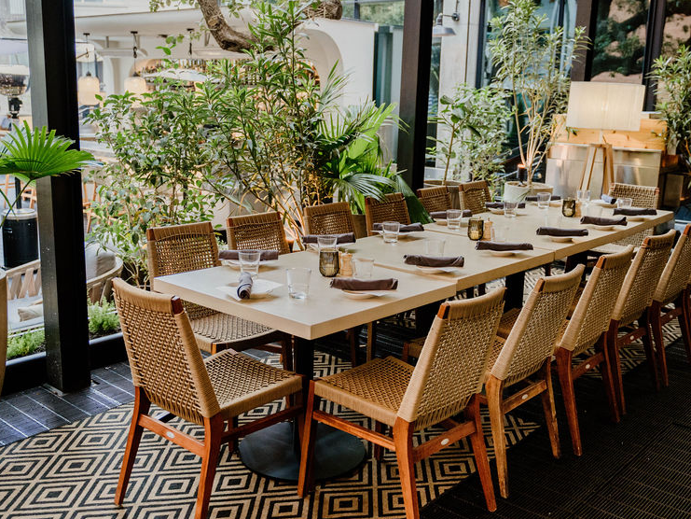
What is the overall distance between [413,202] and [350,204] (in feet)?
1.93

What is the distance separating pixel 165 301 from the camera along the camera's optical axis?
2.34m

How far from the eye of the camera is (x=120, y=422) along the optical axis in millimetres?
3563

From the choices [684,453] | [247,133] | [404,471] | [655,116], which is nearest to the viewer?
[404,471]

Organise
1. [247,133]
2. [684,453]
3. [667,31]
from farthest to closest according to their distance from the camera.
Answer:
[667,31], [247,133], [684,453]

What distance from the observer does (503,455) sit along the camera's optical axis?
2.99 meters

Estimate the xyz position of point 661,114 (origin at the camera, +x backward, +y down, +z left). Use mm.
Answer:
(-7318, -1443, -3145)

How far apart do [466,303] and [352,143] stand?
2765 millimetres

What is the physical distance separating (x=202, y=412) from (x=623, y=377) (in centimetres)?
283

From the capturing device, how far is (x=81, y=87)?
12.3 metres

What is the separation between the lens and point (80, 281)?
12.8 feet

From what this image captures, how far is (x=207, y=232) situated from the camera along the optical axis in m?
3.64

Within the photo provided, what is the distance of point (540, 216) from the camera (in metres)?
5.04

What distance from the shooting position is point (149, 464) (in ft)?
10.4

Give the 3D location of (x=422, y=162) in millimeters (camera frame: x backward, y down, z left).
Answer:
(-5589, -735, -589)

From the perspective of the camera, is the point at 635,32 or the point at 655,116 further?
the point at 635,32

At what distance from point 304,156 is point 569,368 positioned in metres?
2.31

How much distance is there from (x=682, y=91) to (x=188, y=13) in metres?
5.21

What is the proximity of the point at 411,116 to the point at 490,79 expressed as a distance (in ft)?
19.9

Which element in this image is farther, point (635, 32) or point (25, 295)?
point (635, 32)

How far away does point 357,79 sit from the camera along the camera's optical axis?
10.8 metres

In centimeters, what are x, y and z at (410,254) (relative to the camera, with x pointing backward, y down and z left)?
(-359, -3, -32)
